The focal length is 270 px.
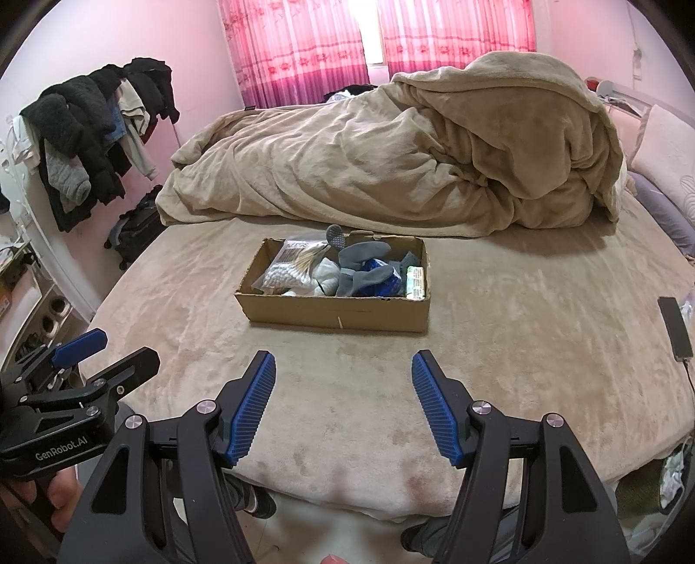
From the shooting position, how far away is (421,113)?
438 millimetres

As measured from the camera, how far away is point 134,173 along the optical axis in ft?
4.259

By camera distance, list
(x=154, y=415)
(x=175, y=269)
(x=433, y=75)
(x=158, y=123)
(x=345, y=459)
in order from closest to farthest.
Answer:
(x=345, y=459)
(x=154, y=415)
(x=433, y=75)
(x=175, y=269)
(x=158, y=123)

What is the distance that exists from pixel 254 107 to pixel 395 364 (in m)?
0.917

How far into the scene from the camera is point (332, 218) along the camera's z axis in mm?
517

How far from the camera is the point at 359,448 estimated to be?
0.251 meters

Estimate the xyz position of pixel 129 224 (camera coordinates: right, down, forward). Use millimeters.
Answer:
(-1300, -359, 1212)

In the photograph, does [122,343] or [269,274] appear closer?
[269,274]

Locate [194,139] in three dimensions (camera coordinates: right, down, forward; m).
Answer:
(-0.458, -0.444, 0.642)

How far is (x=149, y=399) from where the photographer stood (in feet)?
1.023

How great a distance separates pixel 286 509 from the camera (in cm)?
53.7

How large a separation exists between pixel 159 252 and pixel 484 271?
0.761 meters

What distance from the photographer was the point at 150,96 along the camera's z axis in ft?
3.322

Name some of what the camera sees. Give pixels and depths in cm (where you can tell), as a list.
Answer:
- low cardboard box (339,312): 32.8 cm
- dark phone (675,326)

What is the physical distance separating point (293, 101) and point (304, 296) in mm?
2821

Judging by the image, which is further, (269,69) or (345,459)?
(269,69)

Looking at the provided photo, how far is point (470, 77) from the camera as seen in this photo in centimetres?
27.3

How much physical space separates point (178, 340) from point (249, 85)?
2.968 meters
